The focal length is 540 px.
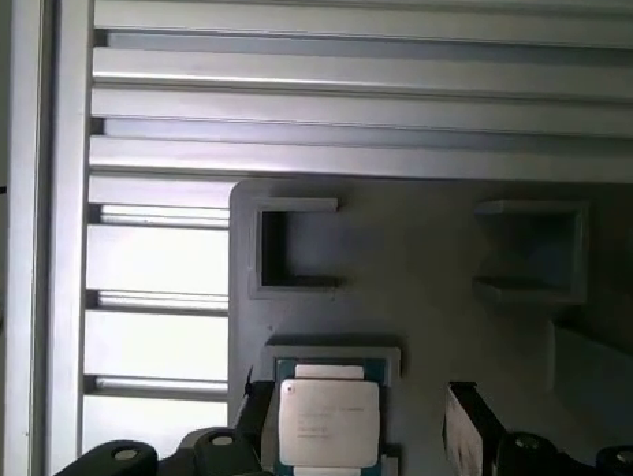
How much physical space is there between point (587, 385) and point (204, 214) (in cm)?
17.3

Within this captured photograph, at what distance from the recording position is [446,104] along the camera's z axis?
9.47 inches

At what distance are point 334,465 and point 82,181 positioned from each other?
168 millimetres

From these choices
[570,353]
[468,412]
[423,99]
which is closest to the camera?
[468,412]

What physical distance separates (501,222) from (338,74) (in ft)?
0.319

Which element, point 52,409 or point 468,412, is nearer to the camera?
point 468,412

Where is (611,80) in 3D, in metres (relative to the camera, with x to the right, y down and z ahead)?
(0.132, -0.071, 0.238)

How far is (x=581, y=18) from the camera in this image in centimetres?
23.7

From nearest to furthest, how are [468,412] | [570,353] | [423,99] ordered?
[468,412] → [570,353] → [423,99]

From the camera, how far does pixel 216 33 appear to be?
24.2 centimetres

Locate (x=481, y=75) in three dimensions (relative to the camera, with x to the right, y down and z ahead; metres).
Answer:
(0.074, -0.072, 0.239)

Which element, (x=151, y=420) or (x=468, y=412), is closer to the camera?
(x=468, y=412)

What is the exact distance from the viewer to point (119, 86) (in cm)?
24.4

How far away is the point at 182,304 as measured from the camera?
9.78 inches

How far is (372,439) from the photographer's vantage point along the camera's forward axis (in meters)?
0.226

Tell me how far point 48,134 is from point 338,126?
0.134m

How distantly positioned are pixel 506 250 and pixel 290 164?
10.3cm

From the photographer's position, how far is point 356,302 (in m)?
0.238

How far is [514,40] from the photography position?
0.782 ft

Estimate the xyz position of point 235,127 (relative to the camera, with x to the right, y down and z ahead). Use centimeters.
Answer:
(-3.6, -5.0, 24.4)

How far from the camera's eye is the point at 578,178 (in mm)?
239

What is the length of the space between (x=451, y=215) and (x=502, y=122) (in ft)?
0.158

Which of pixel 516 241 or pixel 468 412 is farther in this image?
pixel 516 241
